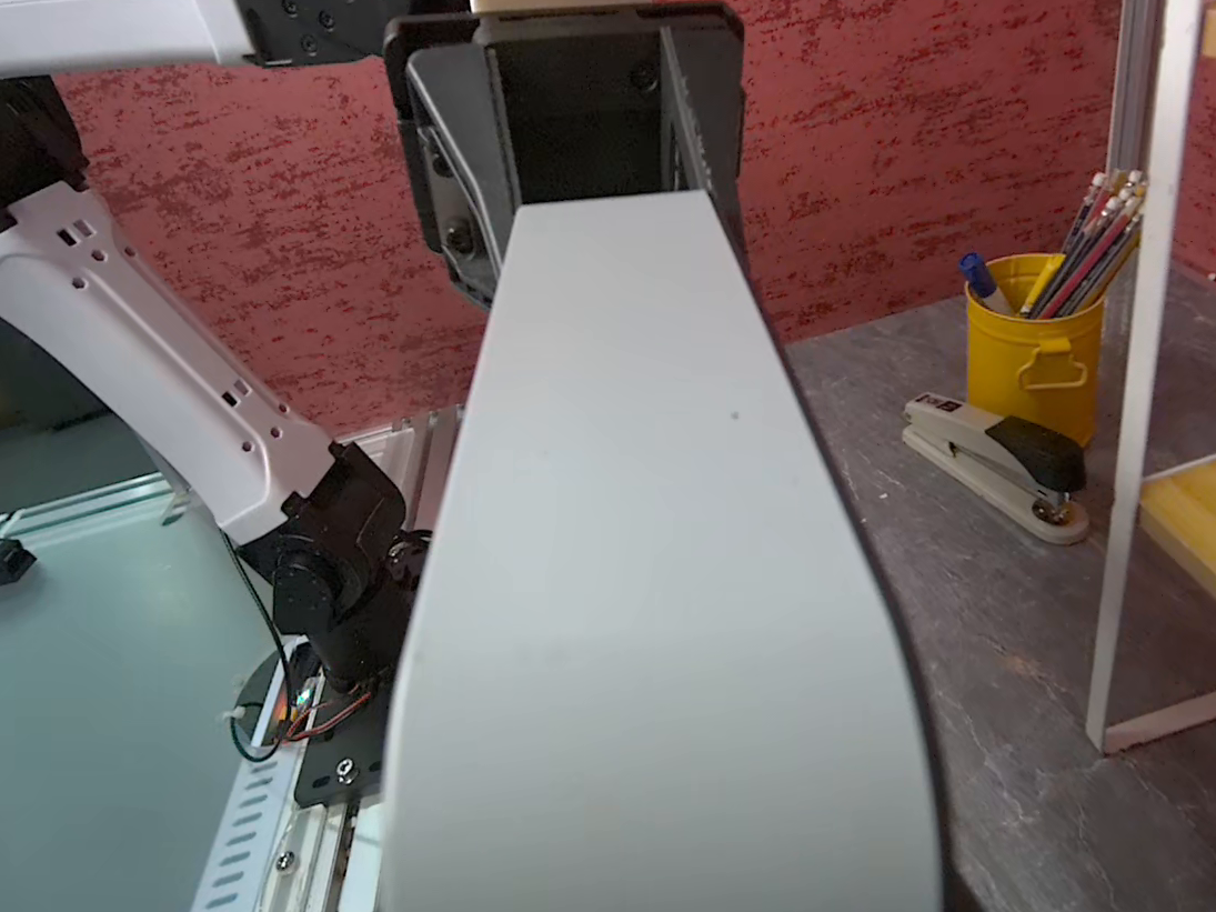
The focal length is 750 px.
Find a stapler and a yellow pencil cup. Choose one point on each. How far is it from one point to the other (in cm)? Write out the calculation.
Stapler: at (1019, 463), depth ≈ 50.0 cm
Yellow pencil cup: at (1027, 361), depth ≈ 51.5 cm
Difference across the image ≈ 6.5 cm
Depth difference = 51.5 - 50.0 = 1.5 cm
Total distance = sqrt(difference across the image^2 + depth difference^2) = sqrt(6.5^2 + 1.5^2) = 6.7 cm
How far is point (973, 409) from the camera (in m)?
0.551
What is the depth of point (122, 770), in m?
0.507
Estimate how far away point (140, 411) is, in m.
0.396
